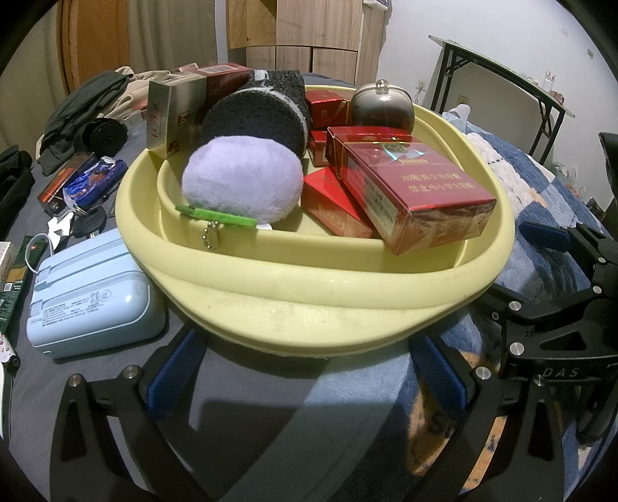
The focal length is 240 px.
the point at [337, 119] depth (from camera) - 16.8 centimetres
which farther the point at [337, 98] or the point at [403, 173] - The point at [337, 98]
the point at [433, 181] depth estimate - 8.7 centimetres
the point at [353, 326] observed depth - 6.9 centimetres
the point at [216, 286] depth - 7.5 centimetres
